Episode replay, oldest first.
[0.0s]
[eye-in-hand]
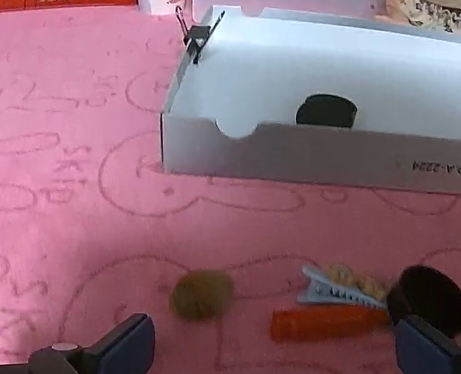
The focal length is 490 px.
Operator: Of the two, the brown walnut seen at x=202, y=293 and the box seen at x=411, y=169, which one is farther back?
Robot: box
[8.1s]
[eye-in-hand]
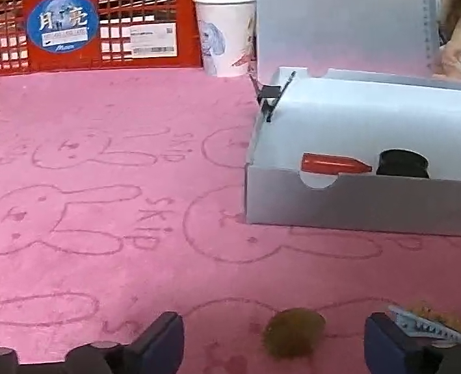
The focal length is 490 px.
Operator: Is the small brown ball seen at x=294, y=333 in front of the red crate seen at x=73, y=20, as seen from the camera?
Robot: yep
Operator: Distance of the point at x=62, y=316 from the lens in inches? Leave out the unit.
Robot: 8.0
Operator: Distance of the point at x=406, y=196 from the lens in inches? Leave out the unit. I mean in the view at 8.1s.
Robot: 9.5
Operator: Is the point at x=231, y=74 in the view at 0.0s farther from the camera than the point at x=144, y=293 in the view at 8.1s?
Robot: yep
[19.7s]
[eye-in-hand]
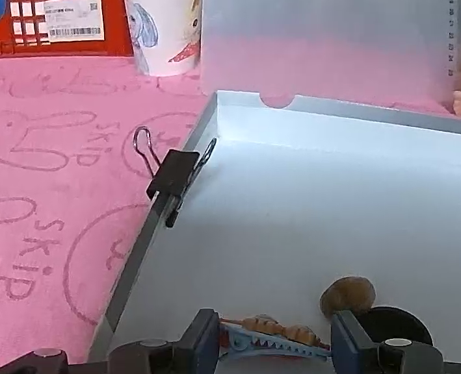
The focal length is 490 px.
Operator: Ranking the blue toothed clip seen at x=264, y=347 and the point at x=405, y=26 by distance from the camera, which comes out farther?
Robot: point at x=405, y=26
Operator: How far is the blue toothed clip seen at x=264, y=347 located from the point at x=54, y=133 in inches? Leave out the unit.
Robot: 8.7
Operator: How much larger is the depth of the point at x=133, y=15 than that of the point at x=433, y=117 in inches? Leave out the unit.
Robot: 3.7
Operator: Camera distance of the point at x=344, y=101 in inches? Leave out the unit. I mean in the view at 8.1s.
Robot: 17.5
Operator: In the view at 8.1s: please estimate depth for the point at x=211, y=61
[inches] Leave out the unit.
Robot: 22.0
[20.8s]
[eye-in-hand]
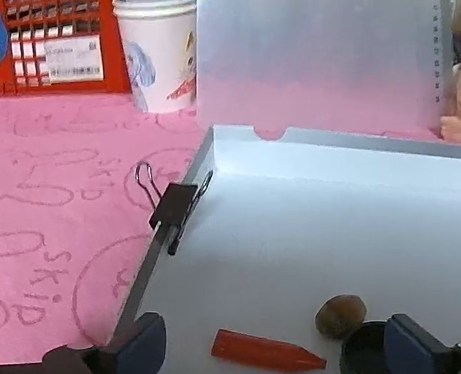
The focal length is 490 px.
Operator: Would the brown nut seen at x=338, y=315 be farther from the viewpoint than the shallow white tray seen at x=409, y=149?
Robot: nope
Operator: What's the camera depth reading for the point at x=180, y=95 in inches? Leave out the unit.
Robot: 16.2
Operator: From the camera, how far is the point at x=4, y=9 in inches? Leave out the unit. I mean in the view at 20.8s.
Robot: 16.8
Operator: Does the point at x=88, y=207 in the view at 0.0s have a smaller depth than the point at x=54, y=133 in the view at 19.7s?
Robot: yep
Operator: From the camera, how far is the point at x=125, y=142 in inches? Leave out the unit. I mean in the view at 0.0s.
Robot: 11.1
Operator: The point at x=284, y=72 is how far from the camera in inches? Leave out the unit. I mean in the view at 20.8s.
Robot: 15.3
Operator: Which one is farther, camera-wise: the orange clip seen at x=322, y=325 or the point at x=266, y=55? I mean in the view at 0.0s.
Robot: point at x=266, y=55
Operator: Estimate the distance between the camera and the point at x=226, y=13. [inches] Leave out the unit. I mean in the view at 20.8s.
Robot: 14.9
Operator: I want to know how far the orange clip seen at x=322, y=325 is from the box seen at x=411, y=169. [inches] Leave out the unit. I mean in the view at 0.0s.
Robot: 4.4
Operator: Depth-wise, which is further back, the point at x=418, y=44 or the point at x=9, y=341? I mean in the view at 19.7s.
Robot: point at x=418, y=44
